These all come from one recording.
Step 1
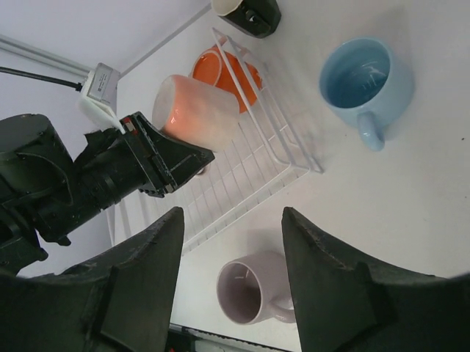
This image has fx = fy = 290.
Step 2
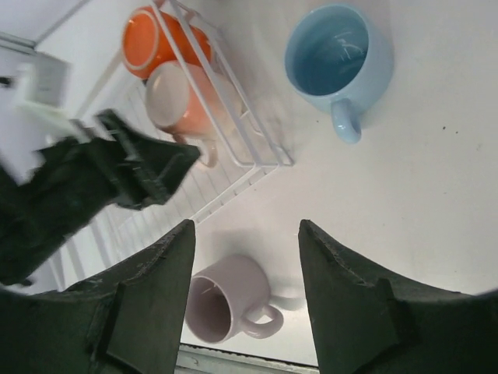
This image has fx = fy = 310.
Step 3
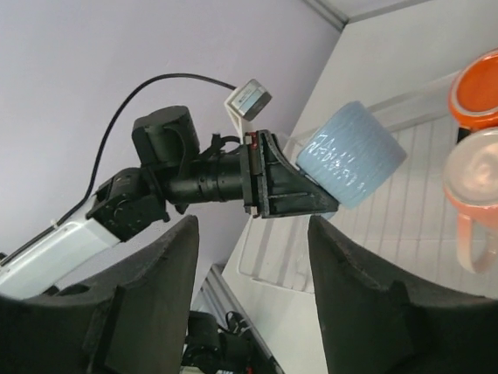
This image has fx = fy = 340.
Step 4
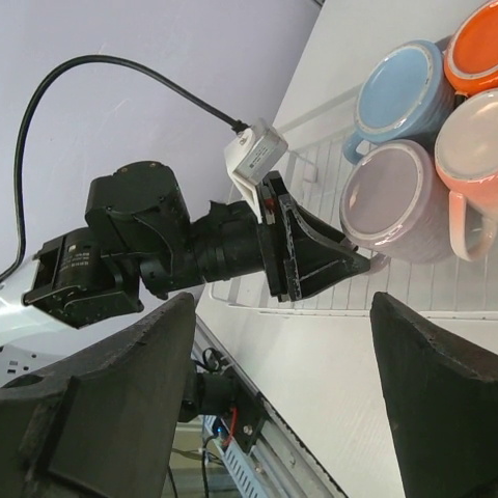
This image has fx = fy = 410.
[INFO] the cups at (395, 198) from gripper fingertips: 22.3 cm
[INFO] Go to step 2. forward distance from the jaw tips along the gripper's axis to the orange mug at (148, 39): 28.1 cm
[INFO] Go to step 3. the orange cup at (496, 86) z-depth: 30.7 cm
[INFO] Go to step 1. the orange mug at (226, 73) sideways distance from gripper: left 1.2 cm
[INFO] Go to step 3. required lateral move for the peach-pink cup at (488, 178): right
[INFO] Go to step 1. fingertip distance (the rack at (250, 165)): 39.2 cm
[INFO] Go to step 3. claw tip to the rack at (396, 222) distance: 39.9 cm
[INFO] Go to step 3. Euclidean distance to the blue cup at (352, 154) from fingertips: 23.1 cm
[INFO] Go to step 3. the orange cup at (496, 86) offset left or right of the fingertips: right 21.9 cm
